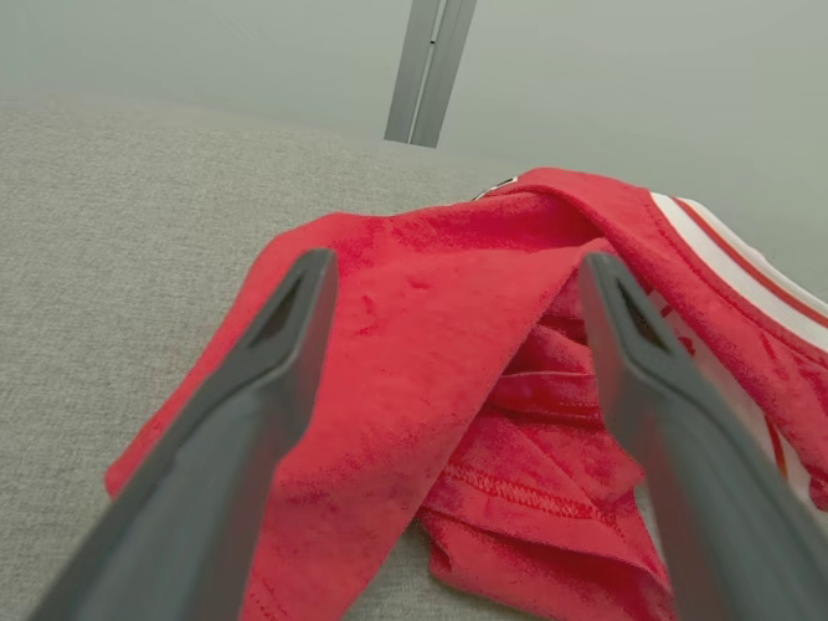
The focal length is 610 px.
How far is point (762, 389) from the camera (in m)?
0.213
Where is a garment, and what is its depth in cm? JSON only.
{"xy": [441, 358], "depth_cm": 18.8}
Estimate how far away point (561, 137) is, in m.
0.855
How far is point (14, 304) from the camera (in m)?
0.246
